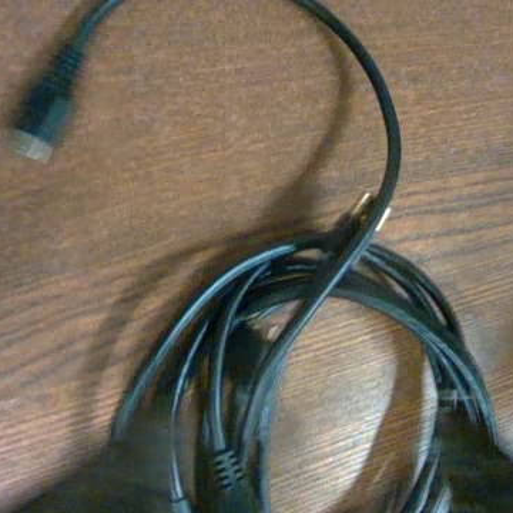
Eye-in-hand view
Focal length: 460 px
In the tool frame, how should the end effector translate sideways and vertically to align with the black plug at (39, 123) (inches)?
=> The gripper should go 4.2 in left and 1.6 in up.
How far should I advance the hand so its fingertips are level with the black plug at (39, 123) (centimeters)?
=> Approx. 11.1 cm.
